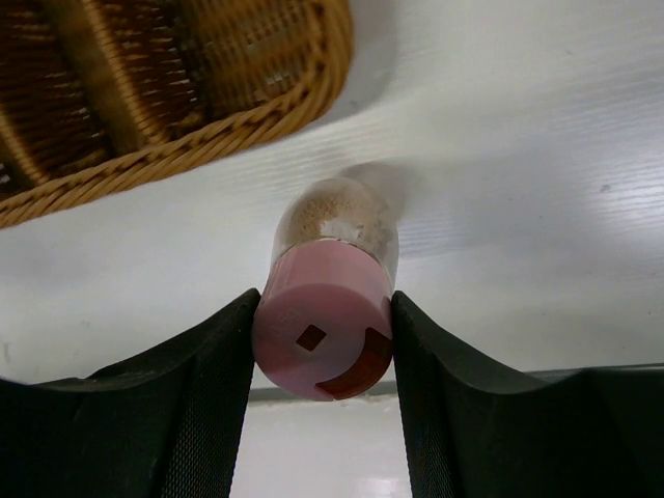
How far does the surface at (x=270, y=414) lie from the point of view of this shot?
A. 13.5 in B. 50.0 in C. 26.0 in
A

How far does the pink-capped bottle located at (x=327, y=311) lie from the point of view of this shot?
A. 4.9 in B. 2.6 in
A

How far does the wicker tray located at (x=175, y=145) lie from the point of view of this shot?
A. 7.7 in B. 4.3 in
A

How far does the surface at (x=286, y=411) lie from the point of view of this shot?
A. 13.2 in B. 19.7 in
A

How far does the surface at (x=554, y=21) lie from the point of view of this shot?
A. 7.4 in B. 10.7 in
A

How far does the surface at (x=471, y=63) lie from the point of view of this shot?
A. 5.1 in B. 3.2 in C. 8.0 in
C

